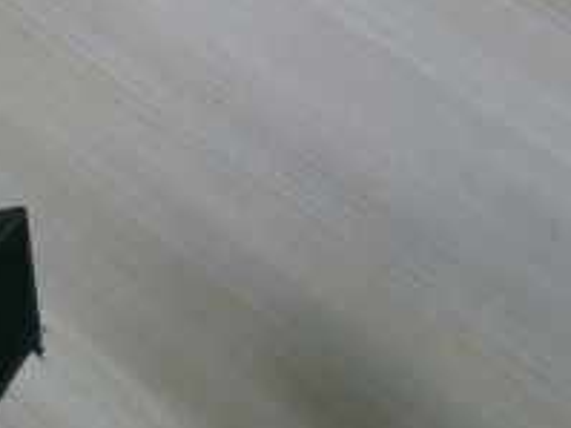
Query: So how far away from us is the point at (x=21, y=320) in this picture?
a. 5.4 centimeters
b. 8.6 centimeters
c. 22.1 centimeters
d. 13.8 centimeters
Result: b. 8.6 centimeters
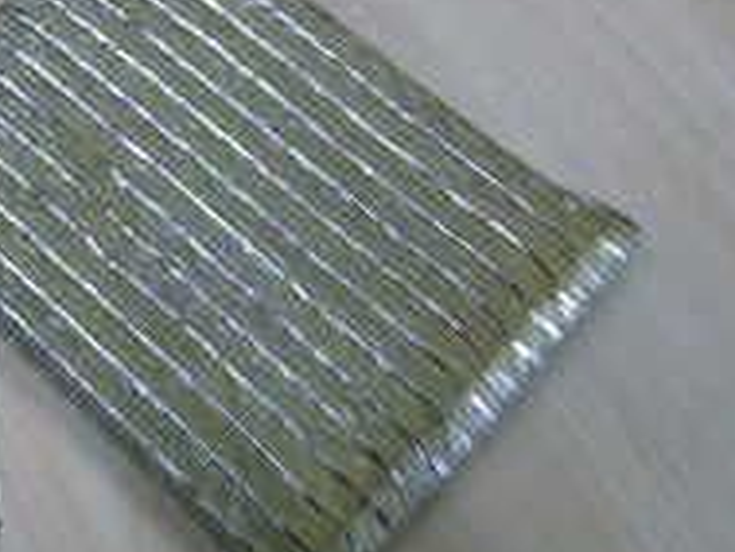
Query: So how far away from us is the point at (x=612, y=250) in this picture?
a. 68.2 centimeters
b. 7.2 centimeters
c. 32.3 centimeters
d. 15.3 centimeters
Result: d. 15.3 centimeters
